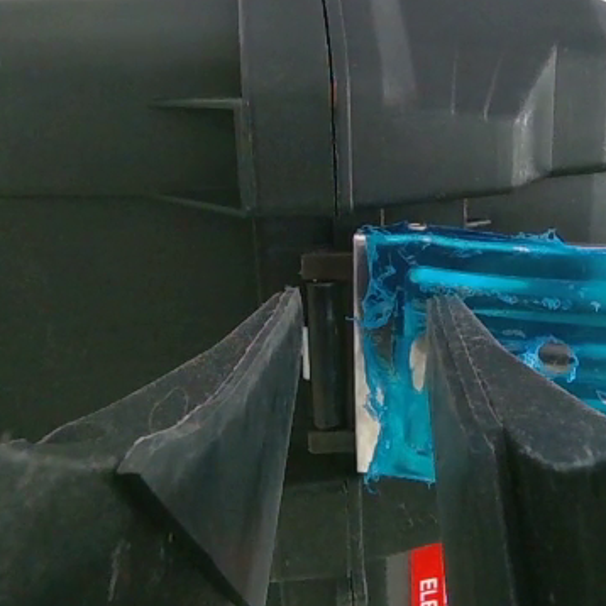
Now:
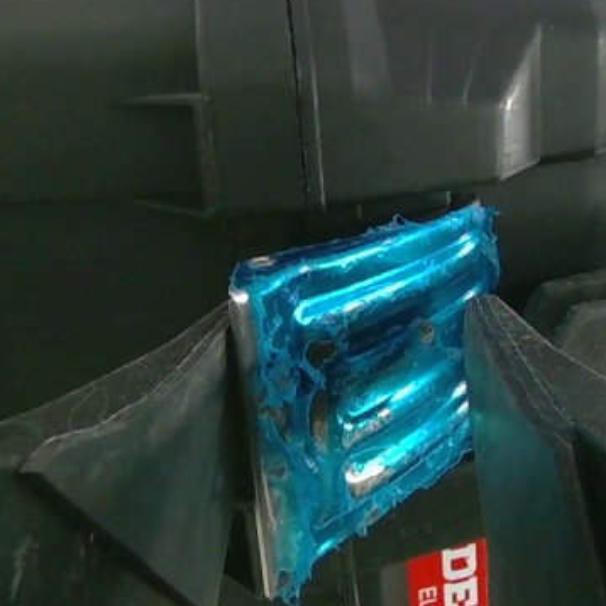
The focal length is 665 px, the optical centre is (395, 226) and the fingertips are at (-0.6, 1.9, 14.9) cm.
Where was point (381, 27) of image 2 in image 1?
[409, 44]
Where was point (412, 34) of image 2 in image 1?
[437, 51]
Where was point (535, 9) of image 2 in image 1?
[551, 32]
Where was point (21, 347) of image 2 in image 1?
[52, 332]
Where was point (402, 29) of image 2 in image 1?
[428, 46]
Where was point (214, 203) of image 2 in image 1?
[249, 202]
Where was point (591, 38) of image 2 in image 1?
[602, 60]
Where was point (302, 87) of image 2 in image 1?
[337, 96]
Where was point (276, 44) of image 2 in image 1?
[314, 56]
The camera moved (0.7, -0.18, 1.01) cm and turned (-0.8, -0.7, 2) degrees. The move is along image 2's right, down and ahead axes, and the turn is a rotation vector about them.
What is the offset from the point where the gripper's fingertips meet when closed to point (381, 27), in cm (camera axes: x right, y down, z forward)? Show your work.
Same point in image 1: (409, 44)
Lens distortion: small
Without the rotation = (409, 44) rotated by (0.8, 0.7, -2) degrees = (411, 33)
Shift in x = 411 - 381 = 30 px
Pixels from centre = 411 - 395 = 16 px
Depth = (focal length × move right - pixels from centre × move ahead) / shift = (665 × 0.7 - 16 × 1.01) / 30 = (465.5 - 16.16) / 30 = 449.34 / 30 = 15.0 cm
Right of the camera = (x - centre x) × depth / focal length = (381 - 395) × 15.0 / 665 = -0.3 cm
Down from the camera = (y - centre y) × depth / focal length = (27 - 226) × 15.0 / 665 = -4.5 cm
Offset = (right, down, depth) - fingertips = (-0.3, -4.5, 15.0) - (-0.6, 1.9, 14.9) = (0.3, -6.4, 0.1) cm
Between the fingers? no
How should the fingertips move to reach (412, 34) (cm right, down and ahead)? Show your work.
Same point in image 1: (437, 51)
Lens distortion: small
Without the rotation = (437, 51) rotated by (0.8, 0.7, -2) degrees = (439, 39)
Shift in x = 439 - 412 = 27 px
Pixels from centre = 439 - 395 = 44 px
Depth = (focal length × move right - pixels from centre × move ahead) / shift = (665 × 0.7 - 44 × 1.01) / 27 = (465.5 - 44.44) / 27 = 421.06 / 27 = 15.6 cm
Right of the camera = (x - centre x) × depth / focal length = (412 - 395) × 15.6 / 665 = 0.4 cm
Down from the camera = (y - centre y) × depth / focal length = (34 - 226) × 15.6 / 665 = -4.5 cm
Offset = (right, down, depth) - fingertips = (0.4, -4.5, 15.6) - (-0.6, 1.9, 14.9) = (1.0, -6.4, 0.7) cm
Between the fingers? no
